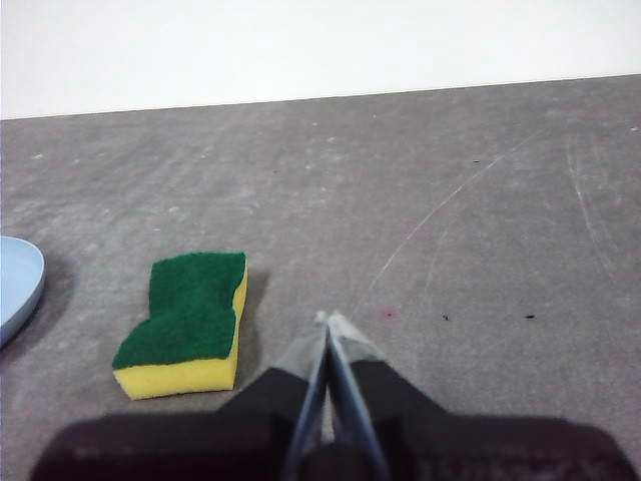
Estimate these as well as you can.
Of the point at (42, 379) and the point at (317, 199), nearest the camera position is the point at (42, 379).
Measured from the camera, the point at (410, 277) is 0.34 m away.
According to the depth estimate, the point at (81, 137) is 0.70 m from the camera.
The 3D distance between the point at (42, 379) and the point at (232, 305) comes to 0.13 m.
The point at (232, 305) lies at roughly 0.30 m from the camera.
